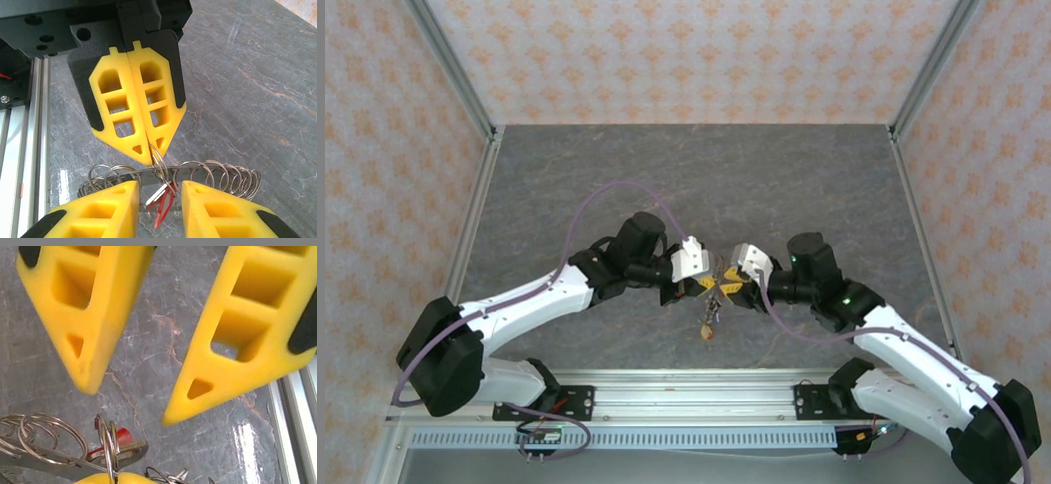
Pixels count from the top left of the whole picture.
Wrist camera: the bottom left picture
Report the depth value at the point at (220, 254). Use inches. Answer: 15.7in.
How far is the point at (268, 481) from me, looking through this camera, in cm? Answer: 26.2cm or so.
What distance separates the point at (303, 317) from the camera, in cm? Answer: The depth is 7.5cm.
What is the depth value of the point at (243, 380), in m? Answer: Roughly 0.080m.
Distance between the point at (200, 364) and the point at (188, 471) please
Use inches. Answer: It's about 7.7in.
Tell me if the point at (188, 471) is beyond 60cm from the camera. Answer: no
